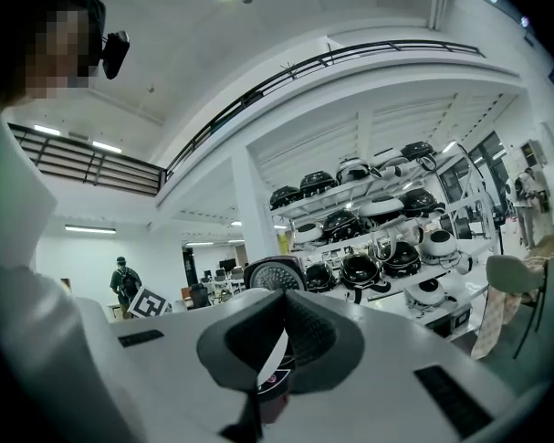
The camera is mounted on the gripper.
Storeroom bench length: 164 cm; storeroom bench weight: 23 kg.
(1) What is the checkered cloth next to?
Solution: The checkered cloth is next to the green chair on the right.
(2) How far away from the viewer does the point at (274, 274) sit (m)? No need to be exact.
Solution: about 0.5 meters
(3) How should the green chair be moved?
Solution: Grip its frame firmly and lift, without dragging.
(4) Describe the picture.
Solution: A fisheye view from a gripper over a white table shows a large white room with racks of black and white devices, a railed upper level, a green chair and a few people.
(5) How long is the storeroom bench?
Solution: 164 cm
